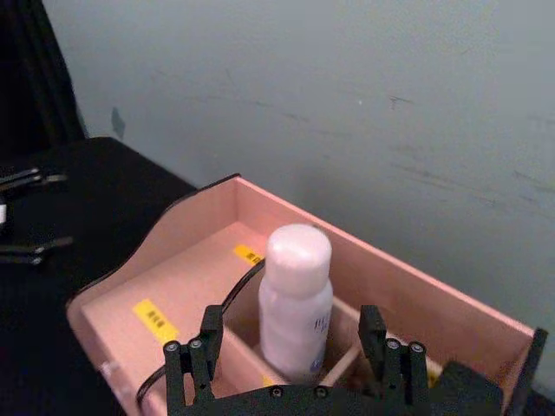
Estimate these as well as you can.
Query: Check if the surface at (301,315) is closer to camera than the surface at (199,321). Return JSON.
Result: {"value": true}
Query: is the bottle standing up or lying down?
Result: standing upright
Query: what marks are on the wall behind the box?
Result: It has dark scuffs and scratches scattered across it.
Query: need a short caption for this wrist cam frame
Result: A black gripper reaches toward a white bottle in a pink compartmented box.
